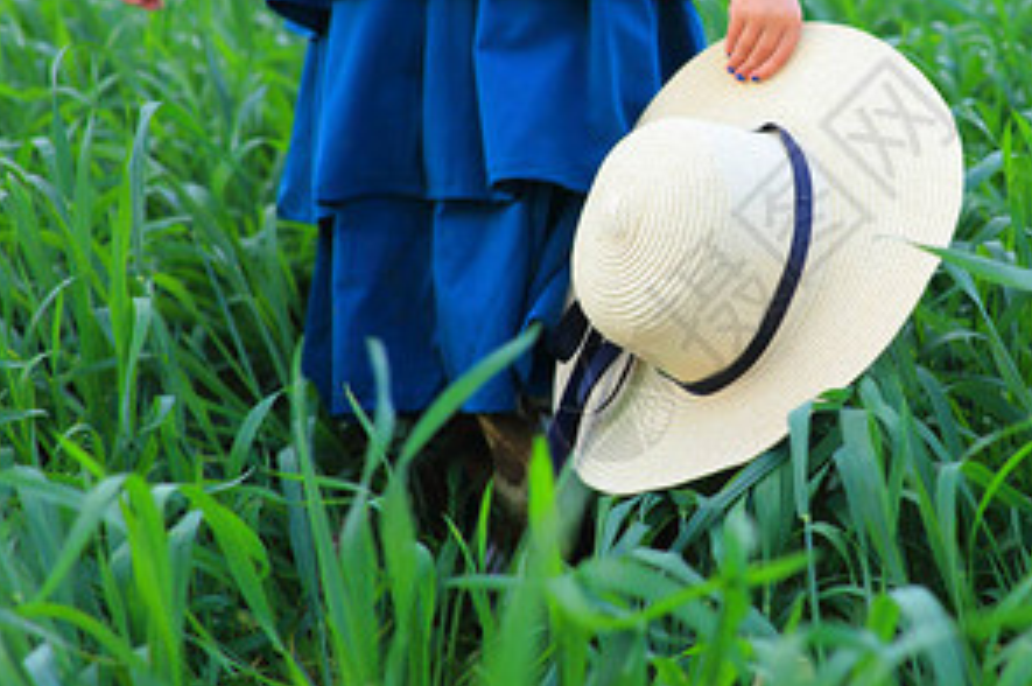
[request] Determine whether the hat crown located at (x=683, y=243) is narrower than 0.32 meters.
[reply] yes
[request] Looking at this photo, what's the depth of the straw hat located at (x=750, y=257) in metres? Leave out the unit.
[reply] 1.56
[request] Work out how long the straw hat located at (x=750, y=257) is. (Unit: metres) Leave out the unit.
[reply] 0.36
